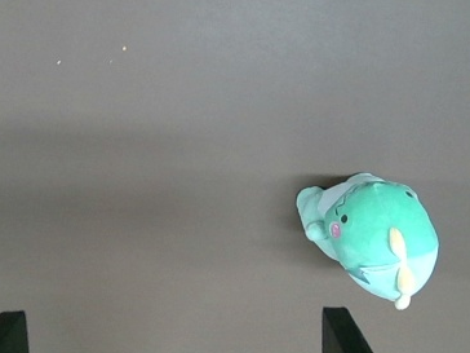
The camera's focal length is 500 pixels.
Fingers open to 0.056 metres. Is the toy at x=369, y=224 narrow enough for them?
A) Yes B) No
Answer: B)
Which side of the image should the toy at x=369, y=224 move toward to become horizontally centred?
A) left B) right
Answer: A)
